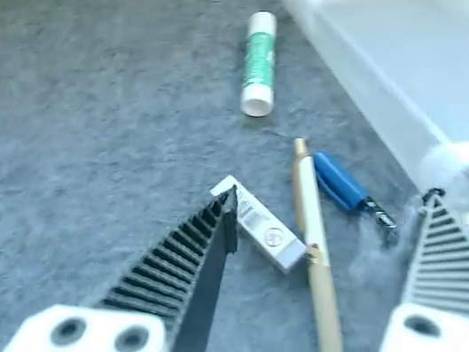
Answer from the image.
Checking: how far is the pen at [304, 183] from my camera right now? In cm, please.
24.1
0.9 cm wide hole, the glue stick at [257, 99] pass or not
No
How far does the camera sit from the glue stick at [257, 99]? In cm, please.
26.8
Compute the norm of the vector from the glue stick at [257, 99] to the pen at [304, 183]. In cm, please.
6.5
